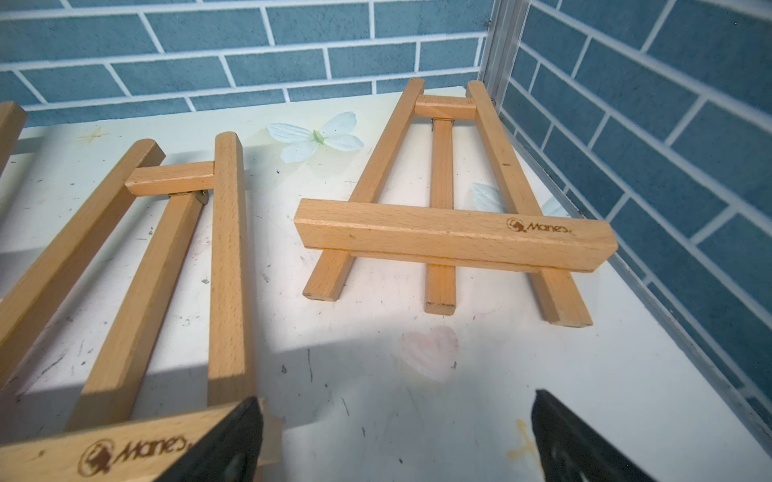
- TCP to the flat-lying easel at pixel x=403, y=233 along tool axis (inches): 3.7
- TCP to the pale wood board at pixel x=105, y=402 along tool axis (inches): 1.1
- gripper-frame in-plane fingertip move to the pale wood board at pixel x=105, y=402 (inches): 5.8 left and 1.6 down
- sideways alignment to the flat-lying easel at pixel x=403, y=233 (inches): 0.3 right
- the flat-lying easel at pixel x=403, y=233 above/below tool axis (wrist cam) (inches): 0.8 up
